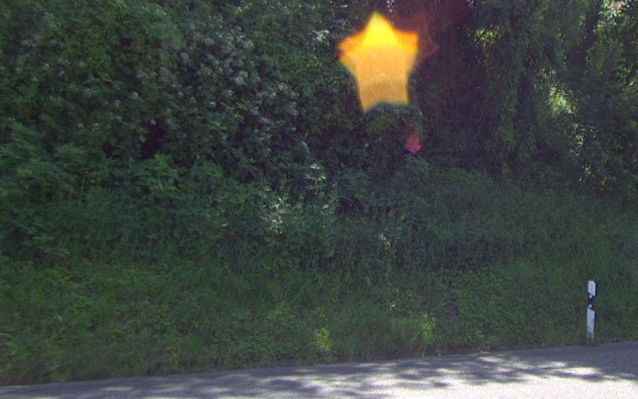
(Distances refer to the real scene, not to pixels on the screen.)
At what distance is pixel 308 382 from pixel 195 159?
17.2 ft

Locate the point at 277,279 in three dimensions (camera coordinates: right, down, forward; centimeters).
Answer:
(-66, 127, 1097)

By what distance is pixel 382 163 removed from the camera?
47.3 ft

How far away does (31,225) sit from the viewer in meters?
10.0

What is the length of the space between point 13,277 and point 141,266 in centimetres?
166

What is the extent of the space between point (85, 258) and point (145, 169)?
1927 millimetres

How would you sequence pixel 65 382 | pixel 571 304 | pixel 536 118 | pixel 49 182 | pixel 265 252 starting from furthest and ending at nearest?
1. pixel 536 118
2. pixel 571 304
3. pixel 265 252
4. pixel 49 182
5. pixel 65 382

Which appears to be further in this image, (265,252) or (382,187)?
(382,187)

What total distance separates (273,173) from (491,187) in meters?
5.54

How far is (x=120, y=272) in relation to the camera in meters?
10.2

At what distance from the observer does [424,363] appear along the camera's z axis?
9.53m

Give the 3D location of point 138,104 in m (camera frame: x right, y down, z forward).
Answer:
(-2.97, -1.50, 11.78)

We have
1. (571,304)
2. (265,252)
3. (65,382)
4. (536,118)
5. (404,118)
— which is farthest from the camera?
(536,118)

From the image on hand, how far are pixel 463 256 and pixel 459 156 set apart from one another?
3.96 m

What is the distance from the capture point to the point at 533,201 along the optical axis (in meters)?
14.1

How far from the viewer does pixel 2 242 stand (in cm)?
990

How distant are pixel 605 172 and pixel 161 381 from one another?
1204 centimetres

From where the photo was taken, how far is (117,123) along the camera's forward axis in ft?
38.1

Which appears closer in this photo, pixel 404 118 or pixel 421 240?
pixel 421 240

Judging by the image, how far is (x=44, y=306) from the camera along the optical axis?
9396 millimetres

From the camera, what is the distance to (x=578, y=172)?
15.8m

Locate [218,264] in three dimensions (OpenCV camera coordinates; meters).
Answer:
(-1.56, 1.00, 10.71)

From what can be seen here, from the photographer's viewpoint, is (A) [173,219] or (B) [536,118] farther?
(B) [536,118]
